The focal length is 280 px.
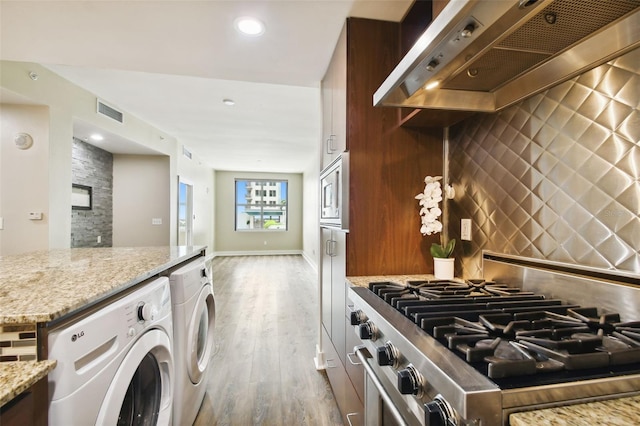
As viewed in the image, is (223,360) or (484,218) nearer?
(484,218)

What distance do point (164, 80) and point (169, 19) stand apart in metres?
1.41

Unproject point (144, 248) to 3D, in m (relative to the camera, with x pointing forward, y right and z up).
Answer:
(2.04, -1.28, -0.26)

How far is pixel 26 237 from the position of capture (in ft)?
8.99

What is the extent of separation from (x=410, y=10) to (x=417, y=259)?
1435mm

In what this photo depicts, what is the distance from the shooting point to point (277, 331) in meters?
3.00

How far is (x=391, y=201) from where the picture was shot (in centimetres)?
165

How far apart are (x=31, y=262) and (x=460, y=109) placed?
89.4 inches

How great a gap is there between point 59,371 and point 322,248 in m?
1.70

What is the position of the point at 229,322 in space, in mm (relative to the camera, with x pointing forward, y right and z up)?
(3229, -1049, -1269)

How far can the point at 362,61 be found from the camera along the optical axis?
64.9 inches

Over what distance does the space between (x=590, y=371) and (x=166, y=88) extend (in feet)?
12.0

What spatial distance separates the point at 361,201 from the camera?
5.29ft

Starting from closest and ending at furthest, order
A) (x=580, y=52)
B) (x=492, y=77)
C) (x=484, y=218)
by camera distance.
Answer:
(x=580, y=52) → (x=492, y=77) → (x=484, y=218)

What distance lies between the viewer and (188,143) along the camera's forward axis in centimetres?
529

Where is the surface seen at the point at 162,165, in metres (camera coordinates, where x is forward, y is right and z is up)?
(4.93, -2.79, 0.84)

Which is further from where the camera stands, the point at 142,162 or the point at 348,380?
the point at 142,162

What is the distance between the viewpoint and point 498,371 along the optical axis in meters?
0.54

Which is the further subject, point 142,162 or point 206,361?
point 142,162

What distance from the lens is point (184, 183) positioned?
18.5 feet

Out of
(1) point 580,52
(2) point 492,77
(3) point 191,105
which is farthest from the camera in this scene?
(3) point 191,105

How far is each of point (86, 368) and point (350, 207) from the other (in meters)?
1.25

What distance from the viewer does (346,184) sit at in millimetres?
1587
